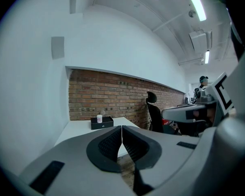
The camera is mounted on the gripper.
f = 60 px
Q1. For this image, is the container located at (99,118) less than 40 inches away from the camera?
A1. Yes.

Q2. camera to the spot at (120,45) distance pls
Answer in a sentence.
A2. It's roughly 29.3 inches from the lens.

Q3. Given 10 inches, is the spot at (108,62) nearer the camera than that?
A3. No.

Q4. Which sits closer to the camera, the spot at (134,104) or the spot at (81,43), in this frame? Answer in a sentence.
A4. The spot at (81,43) is nearer.

